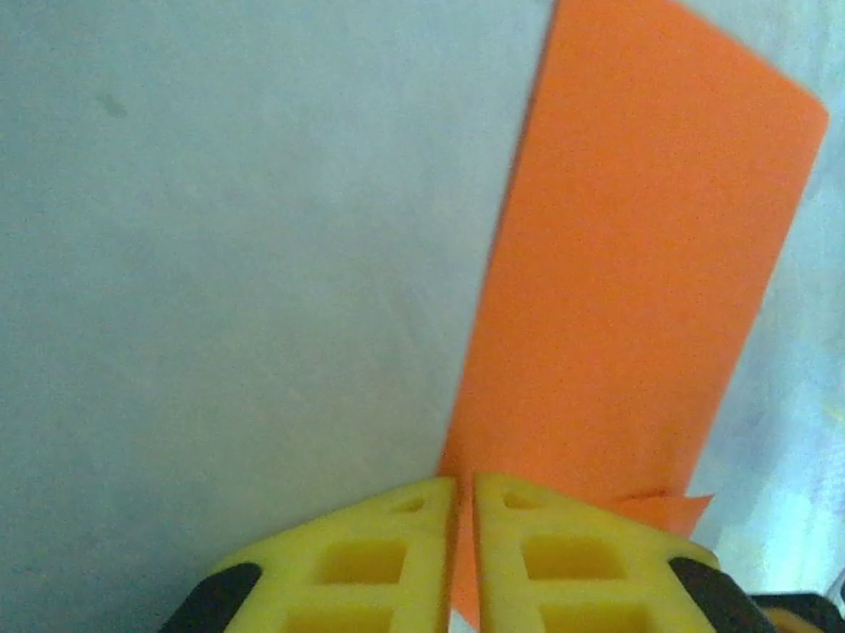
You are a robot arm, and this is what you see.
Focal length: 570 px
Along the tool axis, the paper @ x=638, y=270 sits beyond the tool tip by thirty-five millimetres.
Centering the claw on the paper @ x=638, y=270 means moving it thirty-six millimetres right and twenty-six millimetres up.
